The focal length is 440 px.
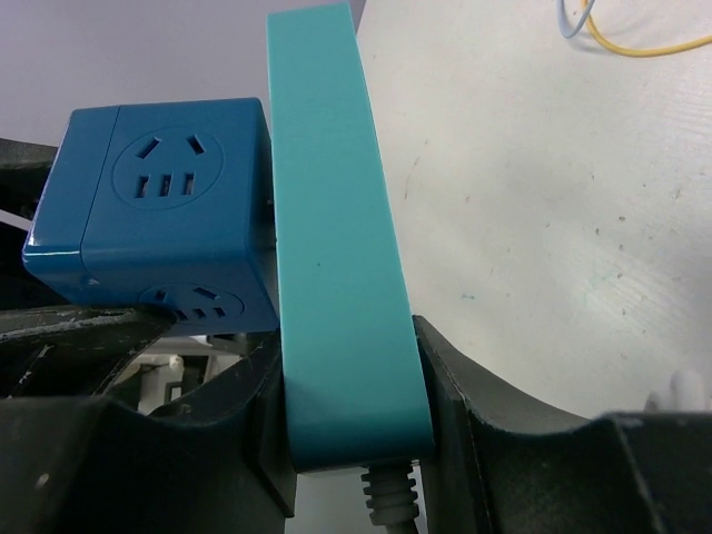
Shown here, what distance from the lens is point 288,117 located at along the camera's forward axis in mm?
129

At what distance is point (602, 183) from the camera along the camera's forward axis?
0.239m

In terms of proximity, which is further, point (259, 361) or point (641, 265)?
point (641, 265)

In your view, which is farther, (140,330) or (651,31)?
(651,31)

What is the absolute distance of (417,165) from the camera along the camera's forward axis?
0.395m

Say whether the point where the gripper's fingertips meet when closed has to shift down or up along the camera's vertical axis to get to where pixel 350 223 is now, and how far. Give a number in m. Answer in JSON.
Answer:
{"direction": "up", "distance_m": 0.031}

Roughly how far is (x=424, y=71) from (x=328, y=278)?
0.349 metres

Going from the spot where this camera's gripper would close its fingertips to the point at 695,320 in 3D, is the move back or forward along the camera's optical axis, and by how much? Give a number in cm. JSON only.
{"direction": "forward", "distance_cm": 4.6}

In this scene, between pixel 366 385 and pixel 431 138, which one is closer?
pixel 366 385

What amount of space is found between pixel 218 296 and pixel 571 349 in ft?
0.675

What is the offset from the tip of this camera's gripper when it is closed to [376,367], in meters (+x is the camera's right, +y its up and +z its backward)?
(0.004, -0.003, 0.052)

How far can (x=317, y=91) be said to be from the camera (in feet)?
0.437

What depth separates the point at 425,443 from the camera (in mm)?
94

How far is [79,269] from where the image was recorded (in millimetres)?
112

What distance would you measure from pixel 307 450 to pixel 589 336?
202 millimetres

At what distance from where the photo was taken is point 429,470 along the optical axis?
102 millimetres

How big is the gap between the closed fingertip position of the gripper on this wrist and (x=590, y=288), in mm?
158

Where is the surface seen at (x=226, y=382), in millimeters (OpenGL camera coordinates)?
(-28, -22, -89)

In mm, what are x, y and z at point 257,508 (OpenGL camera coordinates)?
(-18, -40, -74)

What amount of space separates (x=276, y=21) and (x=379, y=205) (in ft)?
0.274

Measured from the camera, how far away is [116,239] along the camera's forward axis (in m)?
0.111

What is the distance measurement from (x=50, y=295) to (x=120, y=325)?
10.0cm

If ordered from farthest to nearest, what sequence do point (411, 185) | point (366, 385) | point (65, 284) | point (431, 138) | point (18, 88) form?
1. point (18, 88)
2. point (411, 185)
3. point (431, 138)
4. point (65, 284)
5. point (366, 385)

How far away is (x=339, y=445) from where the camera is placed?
92 mm

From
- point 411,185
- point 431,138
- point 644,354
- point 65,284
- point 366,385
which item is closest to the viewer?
point 366,385

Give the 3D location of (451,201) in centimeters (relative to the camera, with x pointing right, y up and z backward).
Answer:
(6.9, 5.8, -35.2)

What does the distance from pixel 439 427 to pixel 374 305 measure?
3.1 cm
